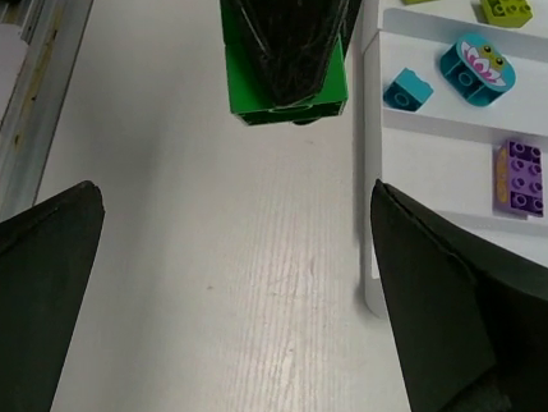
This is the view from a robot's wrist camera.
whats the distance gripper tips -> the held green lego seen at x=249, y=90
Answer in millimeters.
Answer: 33 mm
